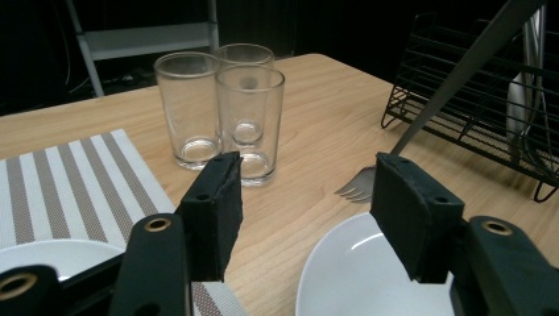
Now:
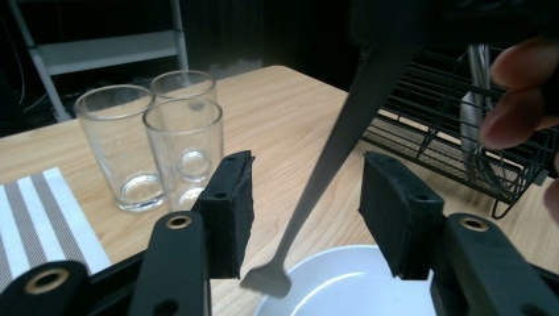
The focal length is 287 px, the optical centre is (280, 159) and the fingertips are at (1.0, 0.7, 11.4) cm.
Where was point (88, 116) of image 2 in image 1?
[166, 75]
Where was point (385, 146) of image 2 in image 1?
[427, 127]
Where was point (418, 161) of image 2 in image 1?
[461, 142]
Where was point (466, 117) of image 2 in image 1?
[513, 99]
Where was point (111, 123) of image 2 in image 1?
[184, 82]
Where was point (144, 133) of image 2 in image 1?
[212, 95]
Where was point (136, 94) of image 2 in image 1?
[203, 60]
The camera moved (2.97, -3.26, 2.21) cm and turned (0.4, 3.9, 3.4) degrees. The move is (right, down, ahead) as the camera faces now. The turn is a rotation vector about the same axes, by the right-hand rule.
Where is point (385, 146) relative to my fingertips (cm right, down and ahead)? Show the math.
Same point in image 1: (427, 127)
Lens distortion: small
With the camera's turn undone = (427, 127) rotated by (-0.4, -3.9, -3.4) degrees = (401, 122)
Disparity in y = 122 - 146 = -24 px
Pixels from centre = 122 - 159 = -37 px
Depth = (focal length · move down - pixels from centre · move ahead) / disparity = (287 · (-3.26) - (-37) · 2.21) / (-24) = (-935.62 - (-81.77)) / (-24) = -853.85 / (-24) = 35.6 cm
Right of the camera = (x - centre x) · depth / focal length = (385 - 280) · 35.6 / 287 = 13.0 cm
Down from the camera = (y - centre y) · depth / focal length = (146 - 159) · 35.6 / 287 = -1.6 cm
From the fingertips = (right, down, depth) - fingertips = (13.0, -1.6, 35.6) - (1.0, 0.7, 11.4) = (12.0, -2.3, 24.2) cm
Is that point where the fingertips would close? no
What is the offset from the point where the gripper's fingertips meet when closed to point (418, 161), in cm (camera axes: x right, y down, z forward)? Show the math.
Same point in image 1: (461, 142)
Lens distortion: small
With the camera's turn undone = (461, 142) rotated by (-0.4, -3.9, -3.4) degrees = (434, 135)
Disparity in y = 135 - 161 = -26 px
Pixels from centre = 135 - 159 = -24 px
Depth = (focal length · move down - pixels from centre · move ahead) / disparity = (287 · (-3.26) - (-24) · 2.21) / (-26) = (-935.62 - (-53.04)) / (-26) = -882.58 / (-26) = 33.9 cm
Right of the camera = (x - centre x) · depth / focal length = (418 - 280) · 33.9 / 287 = 16.3 cm
Down from the camera = (y - centre y) · depth / focal length = (161 - 159) · 33.9 / 287 = 0.2 cm
From the fingertips = (right, down, depth) - fingertips = (16.3, 0.2, 33.9) - (1.0, 0.7, 11.4) = (15.3, -0.5, 22.5) cm
Is that point where the fingertips would close? no
